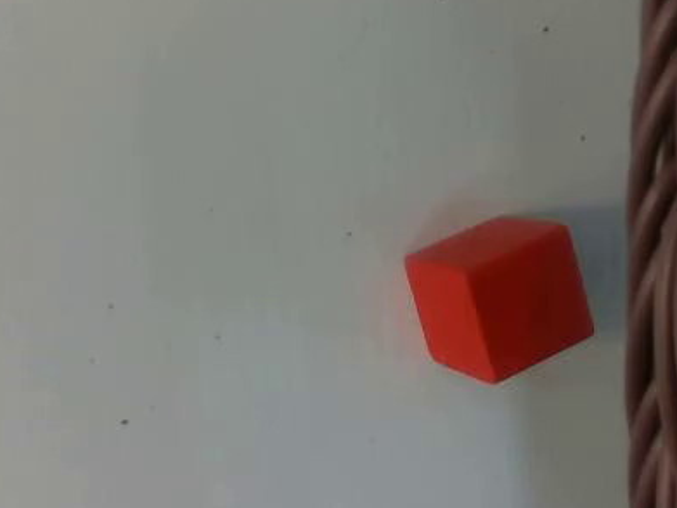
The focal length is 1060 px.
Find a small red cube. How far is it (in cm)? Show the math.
Pixel: (497, 295)
Opposite edges: (422, 323), (581, 275)
Apparent size = sqrt((581 - 422)^2 + (323 - 275)^2) = 166 px
True size ≈ 3.9 cm
Distance from the camera = focal length * true size / apparent size = 1060 * 3.9 / 166 = 24.9 cm
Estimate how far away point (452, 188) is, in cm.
26.0
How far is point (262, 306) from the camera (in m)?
0.242
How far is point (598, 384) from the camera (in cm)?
28.8
